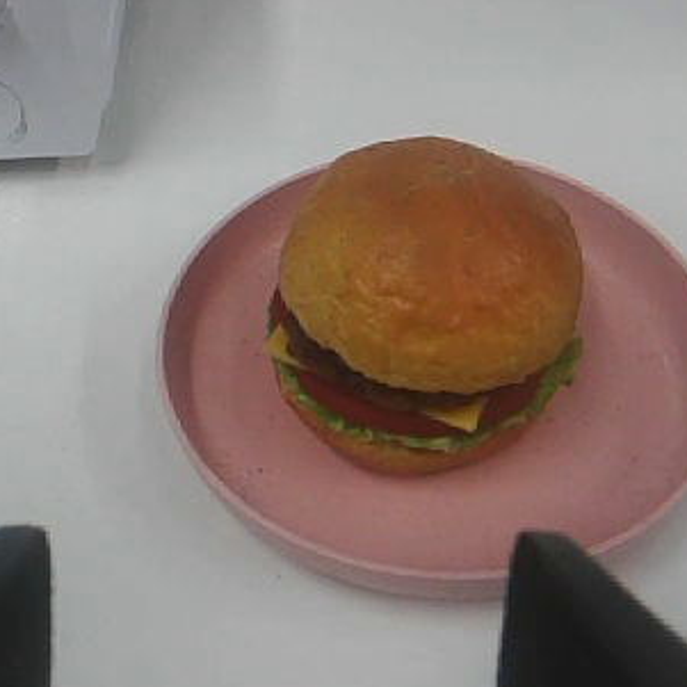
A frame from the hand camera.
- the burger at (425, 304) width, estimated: 10.7 centimeters
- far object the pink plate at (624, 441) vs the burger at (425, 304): the pink plate
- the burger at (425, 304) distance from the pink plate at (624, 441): 11.0 centimeters
